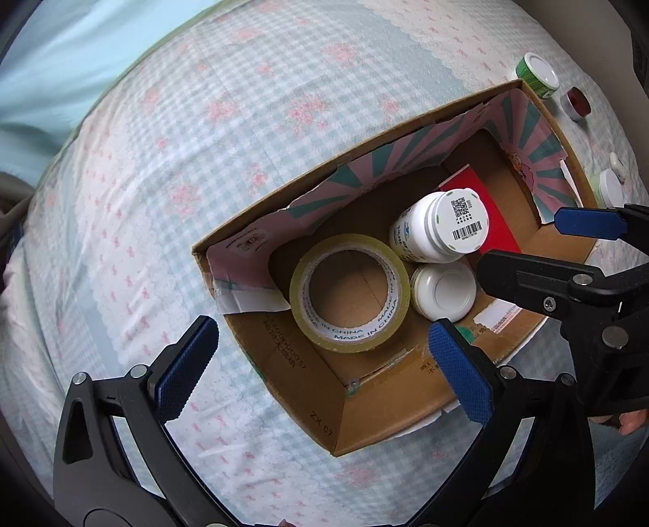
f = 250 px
Q1. What is the direct line distance between pixel (129,249) and pixel (341,431) in mm? Tell me briefly.
A1. About 293mm apart.

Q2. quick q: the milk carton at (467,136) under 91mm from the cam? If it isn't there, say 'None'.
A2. None

Q3. Point to the open cardboard box, then give the depth in mm. If it isn't there, say 'None'.
A3. (386,400), 155mm

Q4. Find a white-lidded jar. Give the pixel, then the depth in mm. If it isn't there, say 'None'.
A4. (443,290), 171mm

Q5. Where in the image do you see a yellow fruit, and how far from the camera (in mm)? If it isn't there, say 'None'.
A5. None

Q6. Where along the depth axis is the white bottle at (426,234), counting from the camera in mm? Tell me briefly. If it isn't there, say 'None'.
A6. 135mm from the camera.

